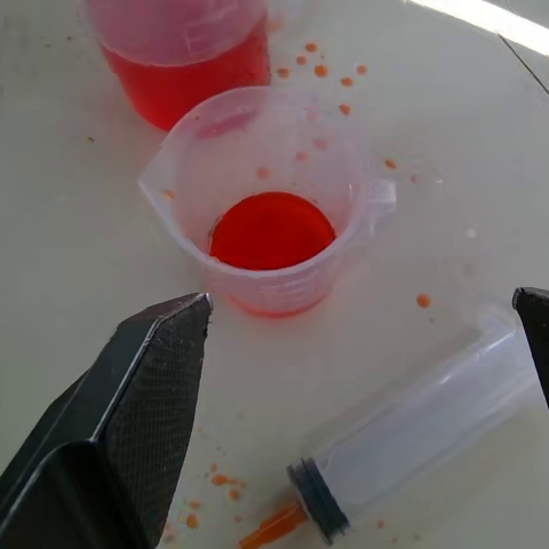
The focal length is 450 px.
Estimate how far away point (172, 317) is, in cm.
8.0
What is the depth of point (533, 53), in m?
0.300
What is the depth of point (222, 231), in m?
0.222
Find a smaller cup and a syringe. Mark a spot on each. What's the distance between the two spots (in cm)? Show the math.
Smaller cup: at (270, 229), depth ~ 22.4 cm
Syringe: at (426, 424), depth ~ 20.7 cm
Gap in the image plane ~ 11.7 cm
Depth gap = 22.4 - 20.7 = 1.7 cm
Distance = sqrt(gap in the image plane**2 + depth gap**2) = sqrt(11.7**2 + 1.7**2) = 11.8 cm
